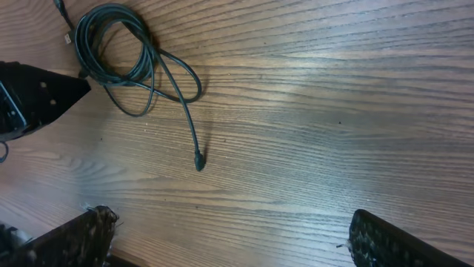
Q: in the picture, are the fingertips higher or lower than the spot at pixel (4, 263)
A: Higher
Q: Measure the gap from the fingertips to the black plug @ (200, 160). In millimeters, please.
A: Approx. 221 millimetres
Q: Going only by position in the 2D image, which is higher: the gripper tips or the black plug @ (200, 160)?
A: The black plug @ (200, 160)
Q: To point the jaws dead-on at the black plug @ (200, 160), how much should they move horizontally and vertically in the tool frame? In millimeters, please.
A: Left by 46 millimetres, down by 91 millimetres
